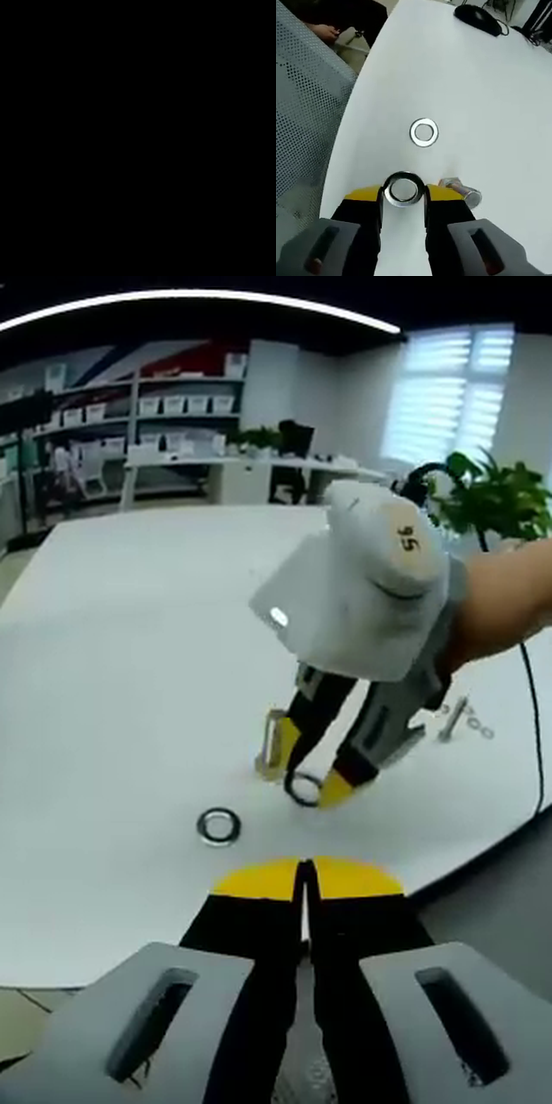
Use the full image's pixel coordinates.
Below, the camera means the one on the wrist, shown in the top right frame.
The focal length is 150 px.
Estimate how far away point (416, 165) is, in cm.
17.8
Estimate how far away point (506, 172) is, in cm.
16.7
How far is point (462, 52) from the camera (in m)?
0.23
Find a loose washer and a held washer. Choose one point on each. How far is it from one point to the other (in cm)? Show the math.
Loose washer: pixel (424, 131), depth ≈ 18.9 cm
Held washer: pixel (402, 188), depth ≈ 17.0 cm
Gap across the image ≈ 7.4 cm
Depth gap = 18.9 − 17.0 = 1.9 cm
Distance = √(gap across the image² + depth gap²) = √(7.4² + 1.9²) = 7.6 cm
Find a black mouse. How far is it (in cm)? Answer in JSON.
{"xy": [477, 18], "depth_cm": 23.1}
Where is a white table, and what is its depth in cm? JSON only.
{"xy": [501, 92], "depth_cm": 20.2}
